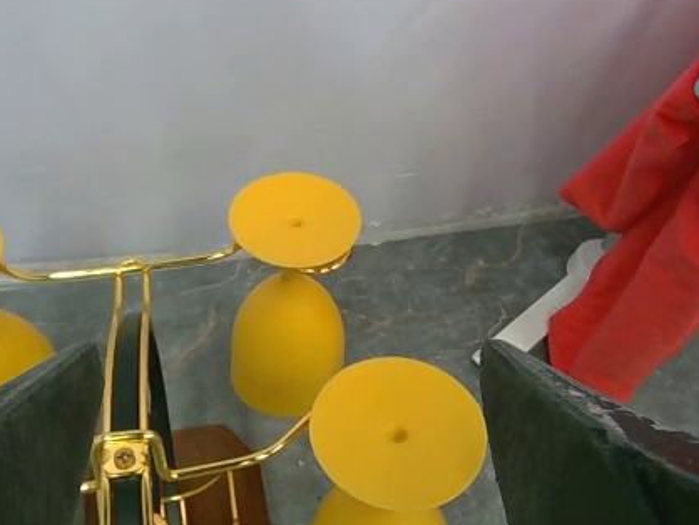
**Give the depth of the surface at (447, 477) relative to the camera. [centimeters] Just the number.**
26.7

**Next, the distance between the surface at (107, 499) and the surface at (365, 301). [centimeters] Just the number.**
42.9

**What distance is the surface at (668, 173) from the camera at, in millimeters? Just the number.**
414

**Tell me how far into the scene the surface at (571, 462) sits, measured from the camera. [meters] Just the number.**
0.101

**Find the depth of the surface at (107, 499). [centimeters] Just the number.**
22.6

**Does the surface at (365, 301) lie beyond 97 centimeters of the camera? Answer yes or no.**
No.

